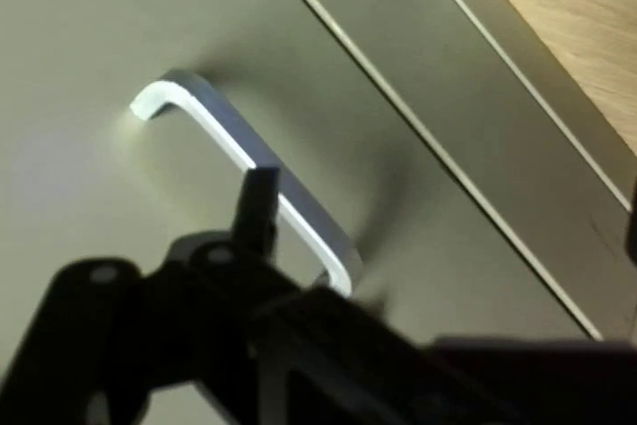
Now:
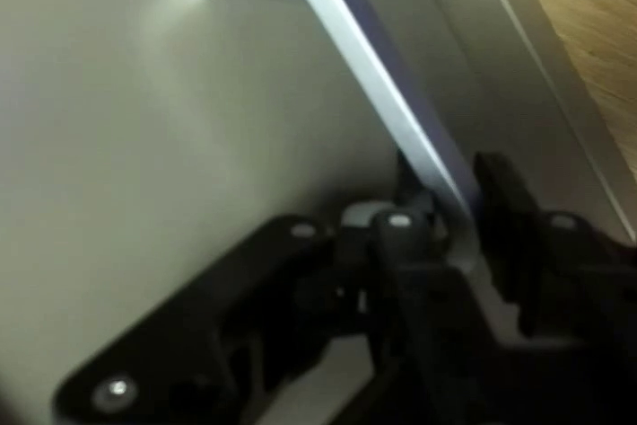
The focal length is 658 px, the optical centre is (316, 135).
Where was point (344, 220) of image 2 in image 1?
moved
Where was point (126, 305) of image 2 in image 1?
hidden
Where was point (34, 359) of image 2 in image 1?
hidden
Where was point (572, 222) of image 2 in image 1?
on the gripper
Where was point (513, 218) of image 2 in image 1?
on the gripper
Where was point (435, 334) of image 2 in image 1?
on the gripper
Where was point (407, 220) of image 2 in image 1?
on the gripper
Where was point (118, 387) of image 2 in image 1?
on the gripper
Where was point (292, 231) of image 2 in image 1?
on the gripper
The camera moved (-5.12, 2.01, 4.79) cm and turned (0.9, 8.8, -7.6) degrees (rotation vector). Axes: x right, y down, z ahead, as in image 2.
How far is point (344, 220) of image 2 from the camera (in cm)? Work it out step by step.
In image 1: it moved, so can't triangulate
Depth ≈ 15.9 cm
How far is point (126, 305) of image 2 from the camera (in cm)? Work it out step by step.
In image 1: hidden, so can't triangulate
Depth ≈ 13.4 cm
